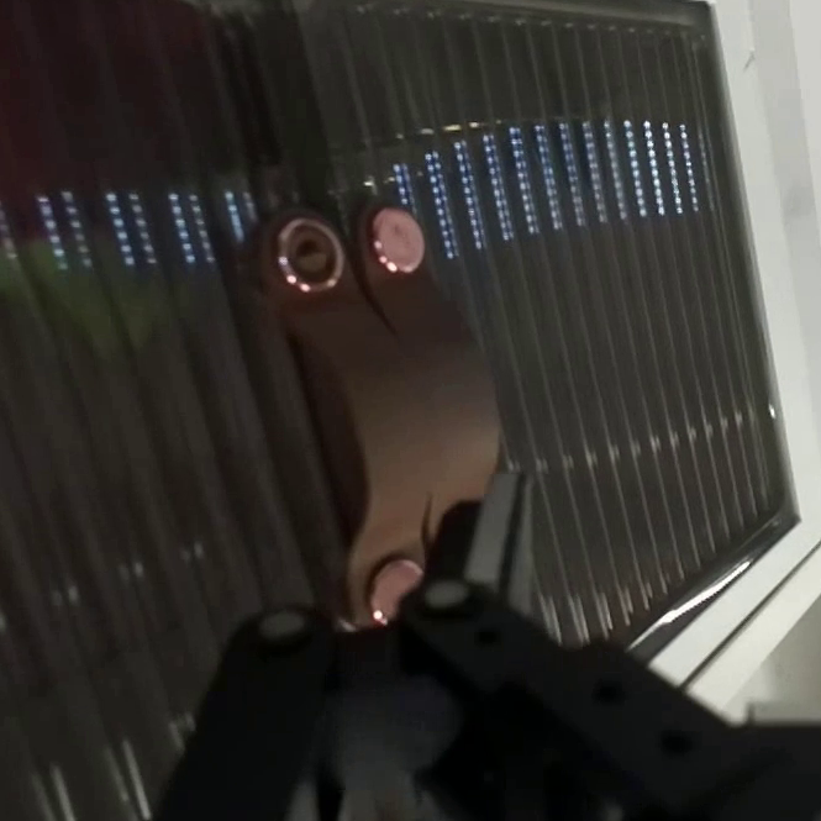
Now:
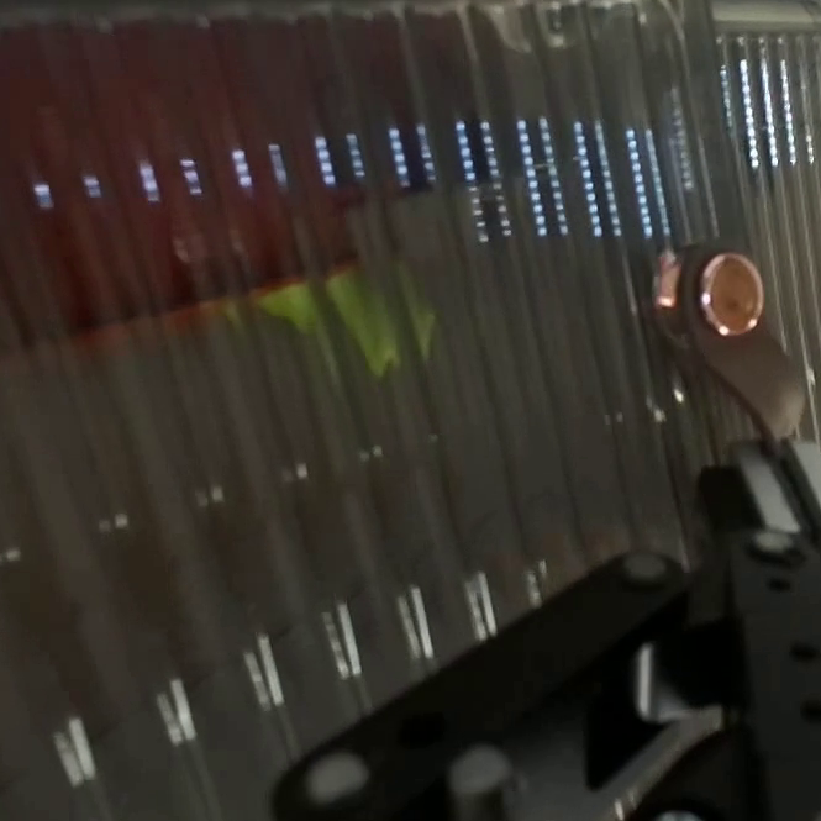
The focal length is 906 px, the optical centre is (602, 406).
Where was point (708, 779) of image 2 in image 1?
on the gripper
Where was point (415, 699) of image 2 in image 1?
on the gripper
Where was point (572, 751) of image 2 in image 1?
on the gripper
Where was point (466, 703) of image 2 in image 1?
on the gripper
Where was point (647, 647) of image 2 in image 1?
on the gripper
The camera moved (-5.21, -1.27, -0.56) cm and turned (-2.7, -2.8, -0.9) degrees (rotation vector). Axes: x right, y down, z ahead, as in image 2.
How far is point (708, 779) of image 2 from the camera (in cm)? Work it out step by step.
Same point in image 1: it moves with the camera, so can't triangulate
Depth ≈ 8.9 cm
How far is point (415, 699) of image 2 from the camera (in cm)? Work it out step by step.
Same point in image 1: it moves with the camera, so can't triangulate
Depth ≈ 9.6 cm
